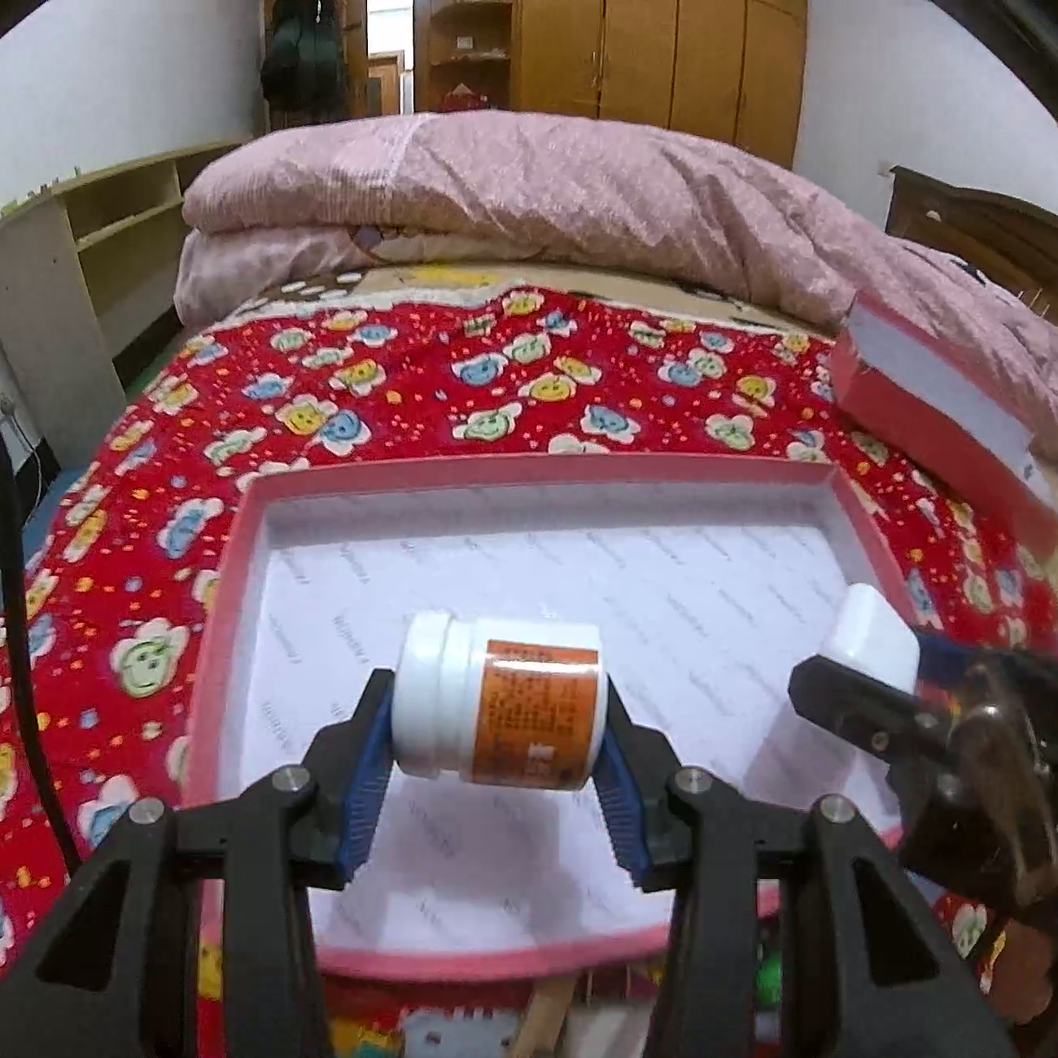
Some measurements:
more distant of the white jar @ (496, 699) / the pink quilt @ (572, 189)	The pink quilt
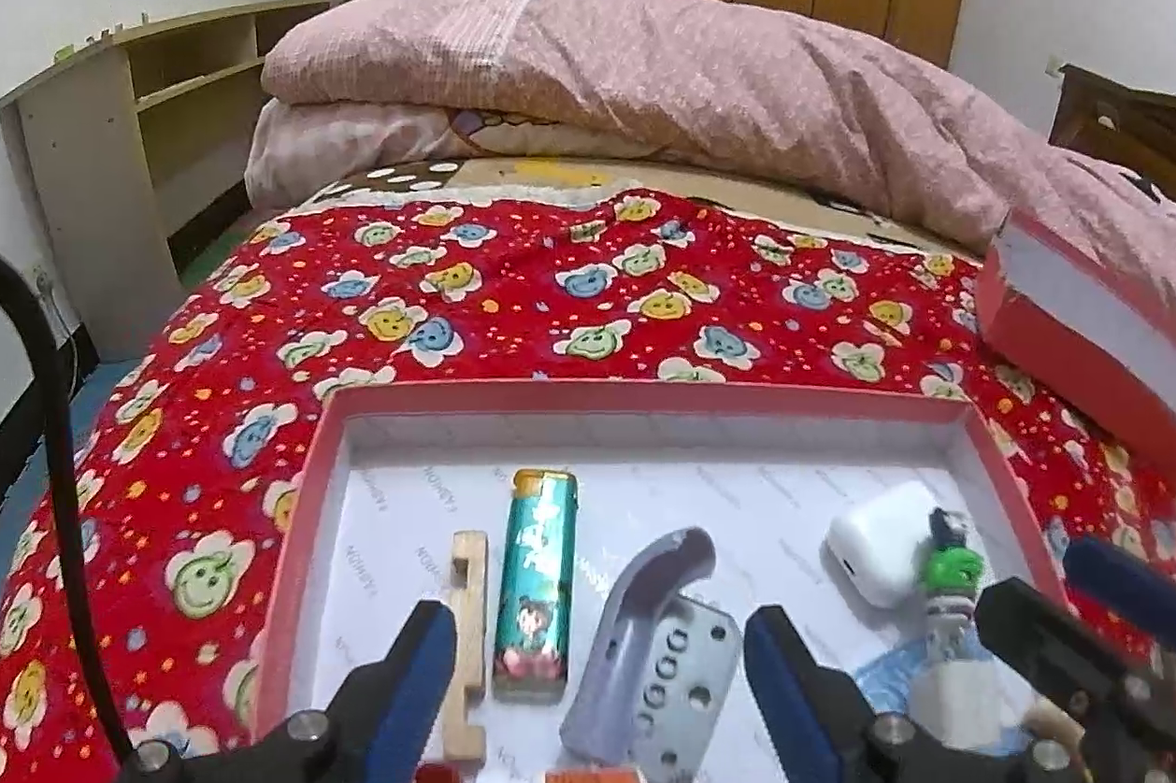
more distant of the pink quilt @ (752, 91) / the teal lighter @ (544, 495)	The pink quilt
